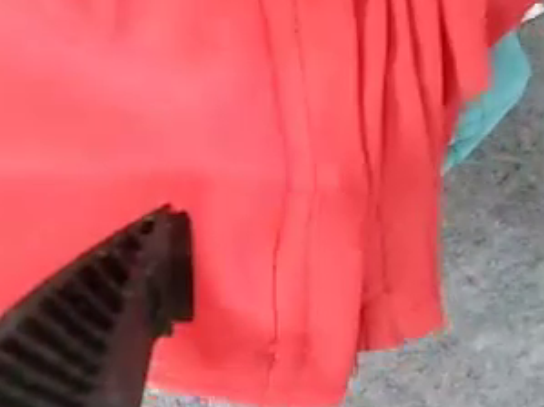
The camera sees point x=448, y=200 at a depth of 9 in.
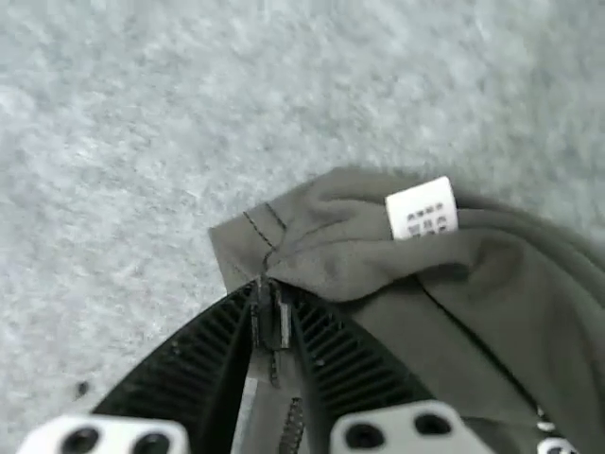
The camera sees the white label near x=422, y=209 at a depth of 5 in.
